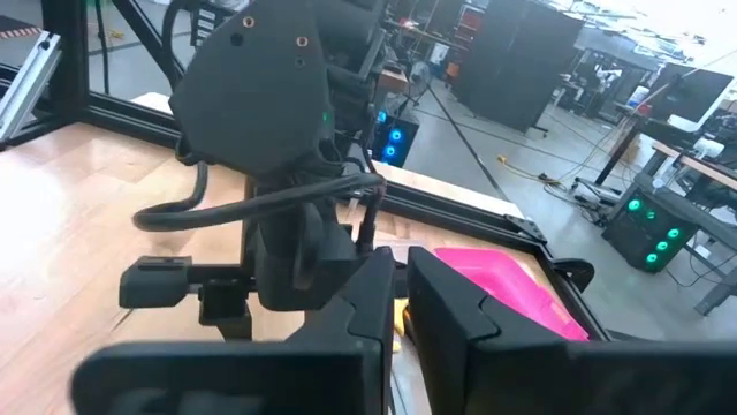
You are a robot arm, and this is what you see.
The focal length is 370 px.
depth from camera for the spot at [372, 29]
24.3 centimeters
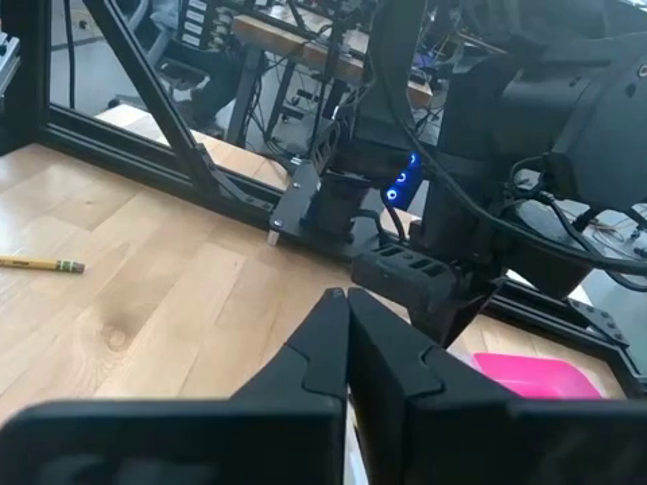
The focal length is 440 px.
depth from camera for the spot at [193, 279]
39.0 centimeters
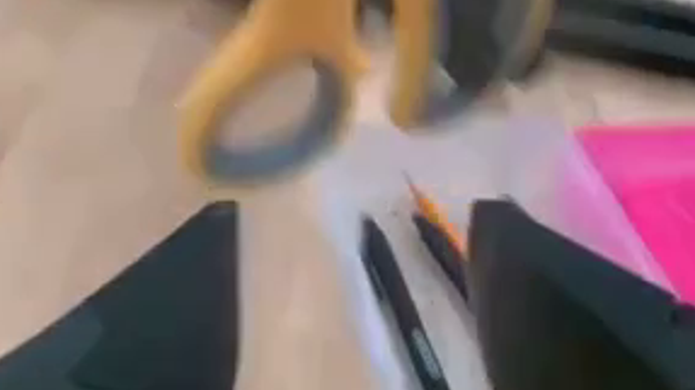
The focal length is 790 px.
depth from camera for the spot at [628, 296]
8.0 centimeters
